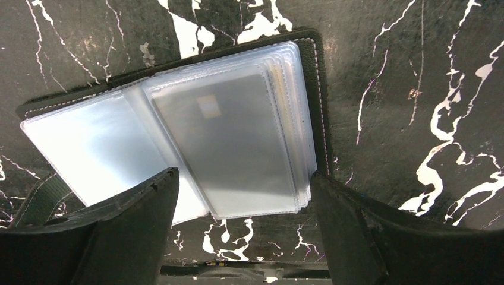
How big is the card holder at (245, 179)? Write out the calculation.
True size ≈ 15.1 cm
Edge pixels: (64, 179), (326, 114)
Size in the image = √((326 - 64)² + (179 - 114)²) = 270 px
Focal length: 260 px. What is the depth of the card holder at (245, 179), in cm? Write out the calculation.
Distance from the camera = focal length · true size / size in the image = 260 · 15.1 / 270 = 14.5 cm
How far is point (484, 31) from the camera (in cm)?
11.3
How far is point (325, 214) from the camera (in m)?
0.123
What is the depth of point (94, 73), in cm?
12.5
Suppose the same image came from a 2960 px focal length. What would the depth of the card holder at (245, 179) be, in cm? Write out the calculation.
Distance from the camera = focal length · true size / size in the image = 2960 · 15.1 / 270 = 165.5 cm
